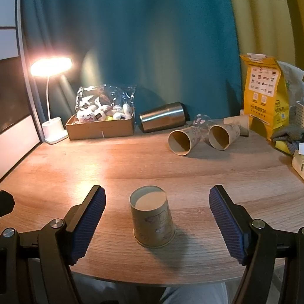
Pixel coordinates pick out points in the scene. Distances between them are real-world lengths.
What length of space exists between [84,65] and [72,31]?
0.484 feet

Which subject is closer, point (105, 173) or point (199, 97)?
point (105, 173)

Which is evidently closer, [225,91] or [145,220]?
[145,220]

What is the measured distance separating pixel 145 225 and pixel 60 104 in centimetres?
64.0

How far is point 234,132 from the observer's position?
46.8 cm

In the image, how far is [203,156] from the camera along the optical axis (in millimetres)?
468

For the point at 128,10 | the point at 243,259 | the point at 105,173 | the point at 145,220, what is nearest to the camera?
the point at 243,259

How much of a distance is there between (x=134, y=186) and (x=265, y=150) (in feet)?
1.21

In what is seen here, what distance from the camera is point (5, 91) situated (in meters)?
0.45

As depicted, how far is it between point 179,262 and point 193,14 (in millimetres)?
704

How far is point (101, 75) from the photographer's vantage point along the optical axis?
2.054 ft

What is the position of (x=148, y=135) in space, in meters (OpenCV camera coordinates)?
(-0.013, -0.058, 0.626)

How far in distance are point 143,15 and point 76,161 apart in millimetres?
543

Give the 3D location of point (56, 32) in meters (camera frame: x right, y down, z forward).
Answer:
(-0.376, -0.446, 0.511)

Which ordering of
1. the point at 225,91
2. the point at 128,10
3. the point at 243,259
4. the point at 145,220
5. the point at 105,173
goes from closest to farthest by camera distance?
1. the point at 243,259
2. the point at 145,220
3. the point at 105,173
4. the point at 128,10
5. the point at 225,91

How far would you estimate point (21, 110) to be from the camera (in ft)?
1.78

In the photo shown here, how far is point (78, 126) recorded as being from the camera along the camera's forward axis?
612 millimetres

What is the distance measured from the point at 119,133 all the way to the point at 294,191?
0.56m

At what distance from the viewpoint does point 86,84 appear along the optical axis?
2.103ft

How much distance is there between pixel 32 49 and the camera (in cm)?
50.6

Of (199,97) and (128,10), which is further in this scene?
(199,97)

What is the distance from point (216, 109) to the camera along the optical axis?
0.67m

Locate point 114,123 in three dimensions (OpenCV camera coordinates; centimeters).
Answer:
(-12.9, -9.9, 60.8)
